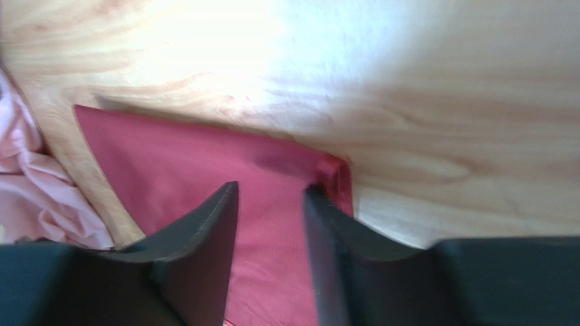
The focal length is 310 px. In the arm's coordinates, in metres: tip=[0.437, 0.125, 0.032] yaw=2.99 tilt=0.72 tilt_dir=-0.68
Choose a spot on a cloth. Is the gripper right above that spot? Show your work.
Cloth: pixel (168, 161)
Going straight down, the gripper lands at: (280, 181)
Gap right in the image ≈ -0.097 m
Gap up in the image ≈ -0.025 m, after correcting for the viewing angle (in raw pixels, the point is above the landing spot)
Image right, in the arm's axes = (cos(yaw), sin(yaw)) = (cos(2.99), sin(2.99)) = (-0.989, 0.151)
Image up, in the arm's axes = (-sin(yaw), cos(yaw)) = (-0.151, -0.989)
Move = gap right * image right + gap up * image up = -0.097 * (-0.989, 0.151) + (-0.025) * (-0.151, -0.989) = (0.100, 0.010) m
New position = tip + move = (0.437, 0.125) + (0.100, 0.010) = (0.537, 0.135) m
Length of the move = sqrt(0.100^2 + 0.010^2) = 0.100 m
Lined up (within 0.02 m)? 0.100 >= 0.02, so no
